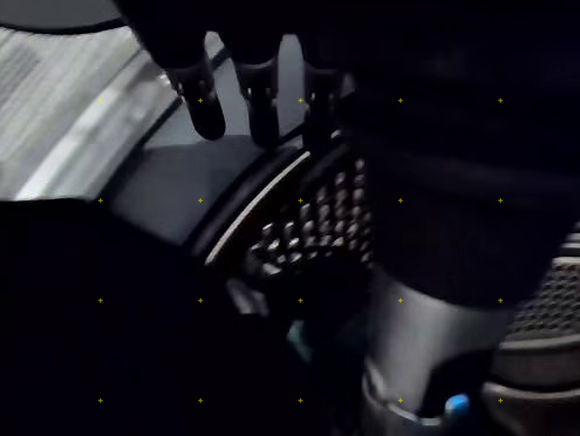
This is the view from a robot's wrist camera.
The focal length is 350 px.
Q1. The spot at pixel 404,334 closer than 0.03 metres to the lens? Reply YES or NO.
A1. NO

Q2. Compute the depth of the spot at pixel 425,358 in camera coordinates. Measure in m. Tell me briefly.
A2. About 0.064 metres.

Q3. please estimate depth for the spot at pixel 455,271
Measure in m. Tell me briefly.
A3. Roughly 0.054 metres.

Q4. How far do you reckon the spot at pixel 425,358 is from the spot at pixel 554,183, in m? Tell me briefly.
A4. Straight line: 0.038 metres.

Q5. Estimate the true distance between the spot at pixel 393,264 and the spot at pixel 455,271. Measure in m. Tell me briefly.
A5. Close to 0.010 metres.

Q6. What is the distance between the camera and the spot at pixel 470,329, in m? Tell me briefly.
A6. Its depth is about 0.060 metres.

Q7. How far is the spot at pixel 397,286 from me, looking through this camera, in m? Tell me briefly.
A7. Its depth is about 0.061 metres.

